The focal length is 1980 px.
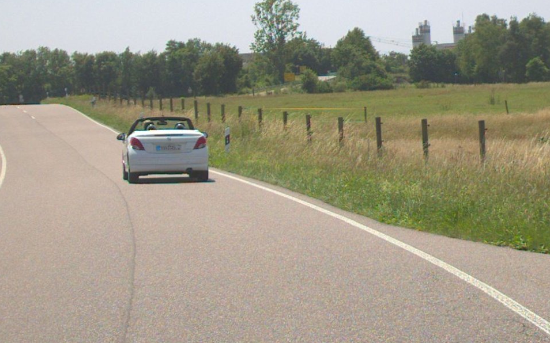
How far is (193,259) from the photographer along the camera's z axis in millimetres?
20206

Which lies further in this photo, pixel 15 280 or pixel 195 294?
pixel 15 280

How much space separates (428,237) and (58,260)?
173 inches

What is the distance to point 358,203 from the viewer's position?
30262 mm

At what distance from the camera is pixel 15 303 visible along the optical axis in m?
17.0

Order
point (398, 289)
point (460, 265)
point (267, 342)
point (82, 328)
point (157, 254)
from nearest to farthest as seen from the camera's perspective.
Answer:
point (267, 342), point (82, 328), point (398, 289), point (460, 265), point (157, 254)

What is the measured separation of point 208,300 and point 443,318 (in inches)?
96.2

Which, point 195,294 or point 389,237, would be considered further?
point 389,237

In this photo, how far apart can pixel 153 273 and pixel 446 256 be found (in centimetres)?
328

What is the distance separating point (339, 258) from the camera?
2001 centimetres

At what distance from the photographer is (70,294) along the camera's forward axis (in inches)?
676

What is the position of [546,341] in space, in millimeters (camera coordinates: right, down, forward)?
(1751, 1092, 12725)

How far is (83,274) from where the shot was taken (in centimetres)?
1946

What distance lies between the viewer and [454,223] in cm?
2417

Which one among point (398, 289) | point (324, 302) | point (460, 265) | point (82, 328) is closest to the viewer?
point (82, 328)

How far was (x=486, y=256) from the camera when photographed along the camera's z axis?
786 inches

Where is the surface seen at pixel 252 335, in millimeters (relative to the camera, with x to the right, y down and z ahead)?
(-150, 1100, 13367)

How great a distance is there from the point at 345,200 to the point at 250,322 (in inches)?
684

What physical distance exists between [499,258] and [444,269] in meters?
1.33

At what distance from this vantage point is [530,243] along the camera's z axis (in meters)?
21.3

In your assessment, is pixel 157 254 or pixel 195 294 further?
pixel 157 254

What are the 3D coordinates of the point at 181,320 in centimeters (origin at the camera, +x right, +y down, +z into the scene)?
(-68, 107, 1434)

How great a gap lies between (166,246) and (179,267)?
2.91 m
